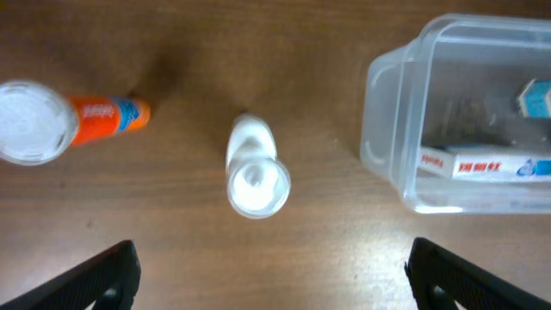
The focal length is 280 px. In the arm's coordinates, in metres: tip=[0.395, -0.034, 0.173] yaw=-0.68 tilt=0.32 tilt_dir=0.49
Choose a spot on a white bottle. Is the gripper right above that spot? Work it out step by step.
White bottle: at (259, 179)
Where the gripper would land: (263, 211)
Offset right in the image: about -0.002 m
Offset up in the image: about 0.015 m
Image right, in the arm's axes = (cos(yaw), sin(yaw)) = (cos(-0.68), sin(-0.68)) = (0.778, -0.629)
Image up, in the arm's axes = (-sin(yaw), cos(yaw)) = (0.629, 0.778)
Move = offset right * image right + offset up * image up = -0.002 * (0.778, -0.629) + 0.015 * (0.629, 0.778) = (0.008, 0.013) m
Goal = tip + move = (0.395, -0.034) + (0.008, 0.013) = (0.403, -0.021) m
Distance to move = sqrt(0.008^2 + 0.013^2) = 0.015 m
Lined up (within 0.02 m)? 0.015 < 0.02, so yes
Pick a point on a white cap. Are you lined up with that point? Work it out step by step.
White cap: at (37, 113)
Where the gripper would land: (263, 211)
Offset right in the image: about -0.097 m
Offset up in the image: about 0.047 m
Image right, in the arm's axes = (cos(yaw), sin(yaw)) = (cos(-0.68), sin(-0.68)) = (0.778, -0.629)
Image up, in the arm's axes = (-sin(yaw), cos(yaw)) = (0.629, 0.778)
Move = offset right * image right + offset up * image up = -0.097 * (0.778, -0.629) + 0.047 * (0.629, 0.778) = (-0.046, 0.098) m
Goal = tip + move = (0.395, -0.034) + (-0.046, 0.098) = (0.349, 0.064) m
Distance to move = sqrt((-0.046)^2 + 0.098^2) = 0.108 m
Lined up (within 0.02 m)? 0.108 >= 0.02, so no
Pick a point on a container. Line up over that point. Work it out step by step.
Container: at (475, 56)
Where the gripper would land: (263, 211)
Offset right in the image: about 0.232 m
Offset up in the image: about 0.106 m
Image right, in the arm's axes = (cos(yaw), sin(yaw)) = (cos(-0.68), sin(-0.68)) = (0.778, -0.629)
Image up, in the arm's axes = (-sin(yaw), cos(yaw)) = (0.629, 0.778)
Move = offset right * image right + offset up * image up = 0.232 * (0.778, -0.629) + 0.106 * (0.629, 0.778) = (0.247, -0.063) m
Goal = tip + move = (0.395, -0.034) + (0.247, -0.063) = (0.642, -0.097) m
Distance to move = sqrt(0.247^2 + (-0.063)^2) = 0.255 m
Lined up before the move (within 0.02 m)? 0.255 >= 0.02, so no
